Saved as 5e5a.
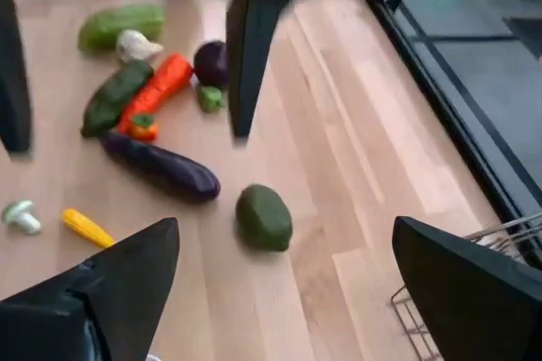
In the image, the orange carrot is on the left.
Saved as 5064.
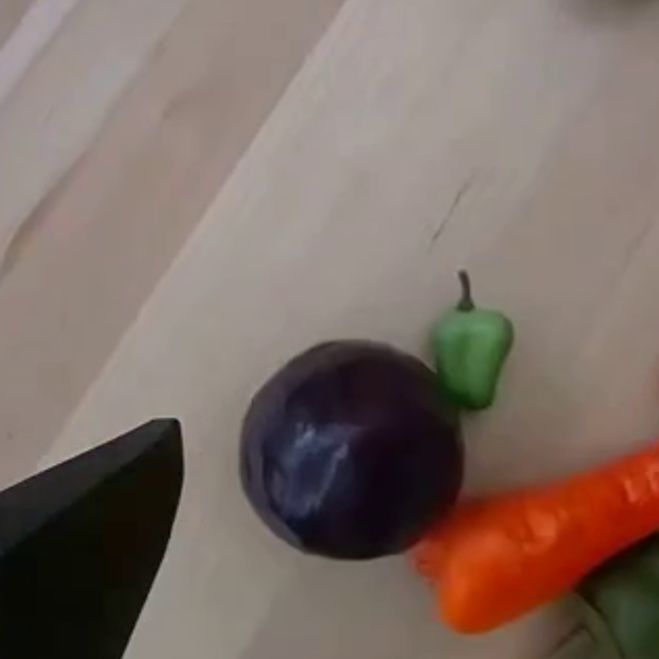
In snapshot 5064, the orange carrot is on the right.
